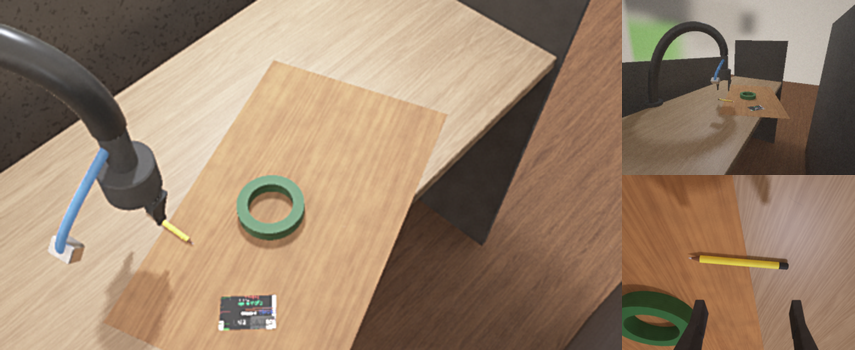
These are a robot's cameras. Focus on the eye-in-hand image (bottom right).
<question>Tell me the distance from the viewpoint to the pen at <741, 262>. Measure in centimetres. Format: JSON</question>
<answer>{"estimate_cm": 20.4}</answer>
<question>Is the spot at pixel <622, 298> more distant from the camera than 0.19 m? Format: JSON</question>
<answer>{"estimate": true}</answer>
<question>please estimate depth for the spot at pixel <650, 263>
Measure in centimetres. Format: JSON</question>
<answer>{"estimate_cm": 22.3}</answer>
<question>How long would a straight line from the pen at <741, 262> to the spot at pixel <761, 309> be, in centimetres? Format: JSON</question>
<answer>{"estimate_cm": 10.5}</answer>
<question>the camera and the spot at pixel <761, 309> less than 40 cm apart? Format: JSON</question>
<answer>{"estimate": true}</answer>
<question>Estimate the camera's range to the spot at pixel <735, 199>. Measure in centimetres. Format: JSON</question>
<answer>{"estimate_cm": 16.3}</answer>
